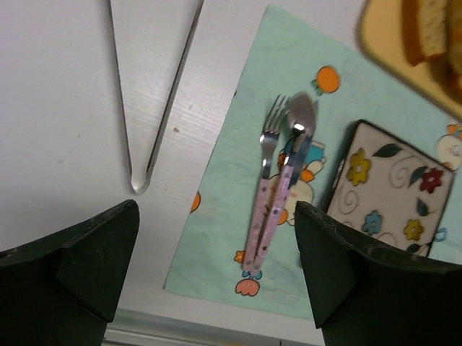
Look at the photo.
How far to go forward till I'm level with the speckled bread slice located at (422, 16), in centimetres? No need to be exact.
32
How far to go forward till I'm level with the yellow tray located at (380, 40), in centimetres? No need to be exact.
31
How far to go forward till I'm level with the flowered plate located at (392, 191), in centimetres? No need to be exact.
16
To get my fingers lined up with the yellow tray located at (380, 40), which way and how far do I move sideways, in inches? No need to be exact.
8 to the right
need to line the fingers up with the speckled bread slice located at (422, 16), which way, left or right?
right
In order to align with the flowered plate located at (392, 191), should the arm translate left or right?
right
